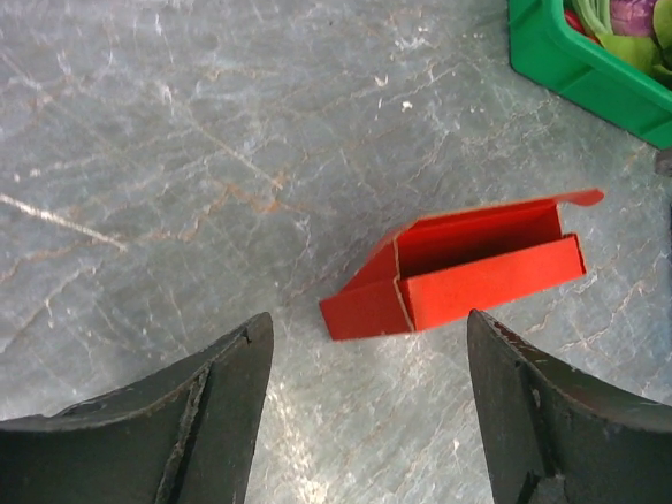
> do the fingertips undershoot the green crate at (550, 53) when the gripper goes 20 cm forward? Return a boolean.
true
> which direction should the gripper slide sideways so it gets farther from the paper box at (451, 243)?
left
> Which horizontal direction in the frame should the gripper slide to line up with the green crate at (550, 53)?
right
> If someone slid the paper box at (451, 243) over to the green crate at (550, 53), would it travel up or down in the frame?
up
